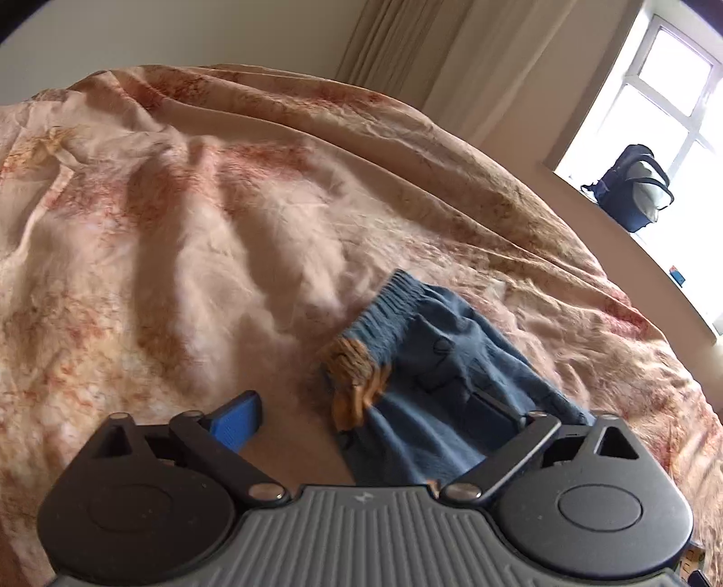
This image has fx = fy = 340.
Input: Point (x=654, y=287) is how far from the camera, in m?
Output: 1.157 meters
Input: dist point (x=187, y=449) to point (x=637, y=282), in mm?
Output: 1769 millimeters
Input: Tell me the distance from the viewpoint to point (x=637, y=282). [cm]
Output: 121.0 centimeters
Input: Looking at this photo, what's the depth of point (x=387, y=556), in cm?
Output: 4.1 centimeters
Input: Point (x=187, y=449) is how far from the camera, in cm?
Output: 7.2 centimeters
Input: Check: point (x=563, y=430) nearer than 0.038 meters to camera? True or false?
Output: false
